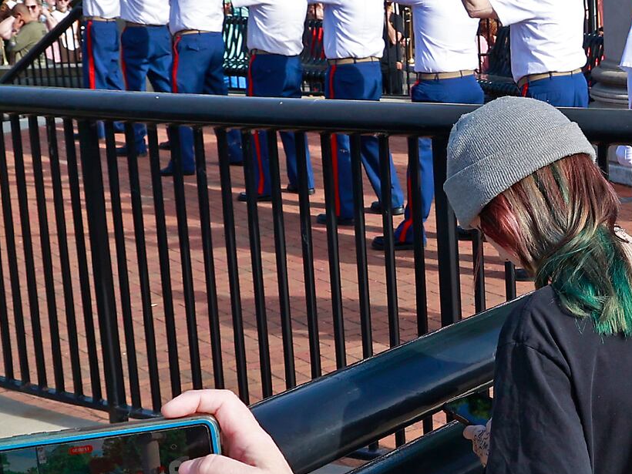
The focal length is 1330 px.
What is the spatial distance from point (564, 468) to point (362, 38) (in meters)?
8.47

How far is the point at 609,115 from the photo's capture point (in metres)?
3.36

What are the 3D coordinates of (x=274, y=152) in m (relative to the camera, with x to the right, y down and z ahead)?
(-0.13, -0.27, 4.37)

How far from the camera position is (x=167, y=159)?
11.7 meters

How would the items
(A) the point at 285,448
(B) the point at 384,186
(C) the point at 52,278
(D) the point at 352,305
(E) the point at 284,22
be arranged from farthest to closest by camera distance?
1. (E) the point at 284,22
2. (D) the point at 352,305
3. (C) the point at 52,278
4. (B) the point at 384,186
5. (A) the point at 285,448

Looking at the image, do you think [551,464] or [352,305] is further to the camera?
[352,305]

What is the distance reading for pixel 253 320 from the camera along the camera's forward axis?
20.3 feet

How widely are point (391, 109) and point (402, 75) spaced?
1044 centimetres

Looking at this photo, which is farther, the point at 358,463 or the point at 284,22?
the point at 284,22

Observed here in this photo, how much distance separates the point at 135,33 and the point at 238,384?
8482 mm

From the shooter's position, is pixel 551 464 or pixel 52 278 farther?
pixel 52 278

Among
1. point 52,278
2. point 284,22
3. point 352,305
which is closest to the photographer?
point 52,278

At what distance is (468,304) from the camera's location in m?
5.69

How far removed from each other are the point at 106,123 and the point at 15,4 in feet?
64.2

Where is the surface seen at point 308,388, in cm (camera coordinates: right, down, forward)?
(-1, 20, 175)

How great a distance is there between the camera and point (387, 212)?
12.4ft

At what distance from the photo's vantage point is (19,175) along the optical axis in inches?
190

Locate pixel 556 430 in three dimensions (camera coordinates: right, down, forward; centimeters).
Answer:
(30, 24, 165)

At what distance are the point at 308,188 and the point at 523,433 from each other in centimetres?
249

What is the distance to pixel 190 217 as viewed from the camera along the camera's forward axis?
25.7 feet

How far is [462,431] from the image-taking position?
78.5 inches

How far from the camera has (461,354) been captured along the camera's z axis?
192cm

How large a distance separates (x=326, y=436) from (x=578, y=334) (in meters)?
0.35
